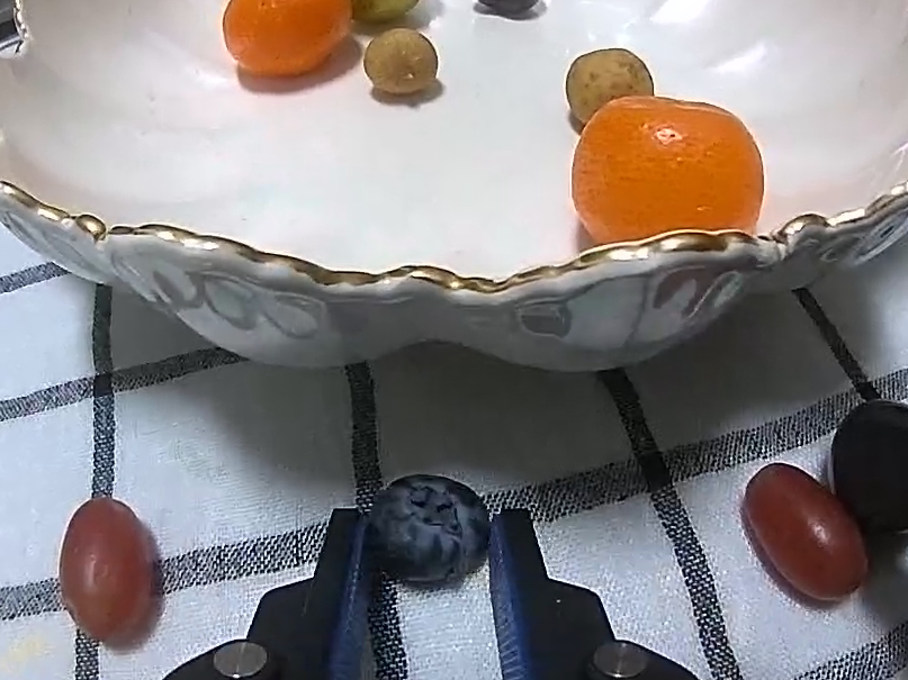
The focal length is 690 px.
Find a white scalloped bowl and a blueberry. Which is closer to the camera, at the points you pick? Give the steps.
White scalloped bowl: at (314, 221), depth ≈ 17.7 cm
Blueberry: at (426, 522), depth ≈ 11.8 cm
Compare the depths: 11.8 < 17.7
Answer: blueberry
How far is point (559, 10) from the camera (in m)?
0.242
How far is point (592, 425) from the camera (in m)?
0.142
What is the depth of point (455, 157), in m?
0.189
